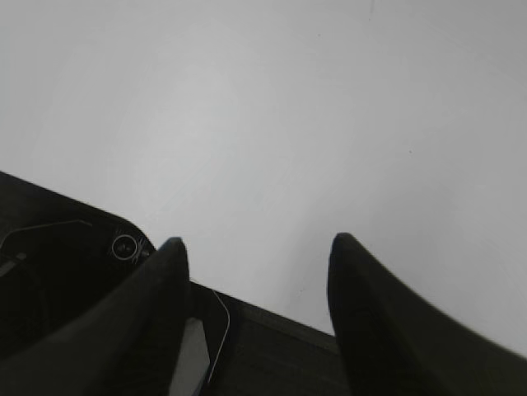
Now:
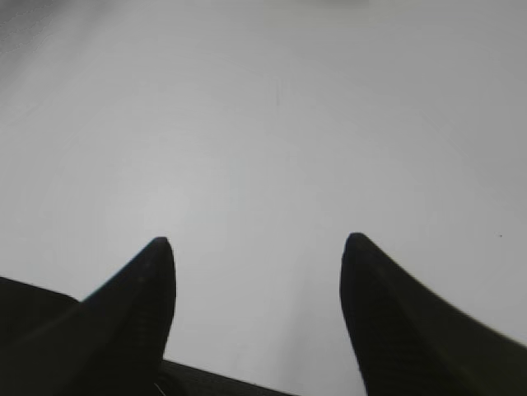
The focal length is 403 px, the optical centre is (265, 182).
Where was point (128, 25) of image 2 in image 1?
out of view
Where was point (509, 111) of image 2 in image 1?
out of view
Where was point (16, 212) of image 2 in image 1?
[66, 123]
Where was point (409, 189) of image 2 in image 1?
[514, 137]
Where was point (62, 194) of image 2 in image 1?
[115, 107]
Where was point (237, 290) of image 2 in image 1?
[301, 234]
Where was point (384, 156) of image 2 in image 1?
[492, 92]
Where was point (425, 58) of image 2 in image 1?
out of view
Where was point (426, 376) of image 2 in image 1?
on the gripper
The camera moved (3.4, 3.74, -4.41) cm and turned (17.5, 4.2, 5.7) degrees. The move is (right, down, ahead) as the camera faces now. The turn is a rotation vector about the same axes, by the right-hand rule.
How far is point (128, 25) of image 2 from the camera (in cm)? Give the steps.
Match in image 1: out of view, so can't triangulate
Estimated depth ≈ 39.7 cm
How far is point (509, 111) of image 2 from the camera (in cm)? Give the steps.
Match in image 1: out of view, so can't triangulate
Estimated depth ≈ 38.5 cm
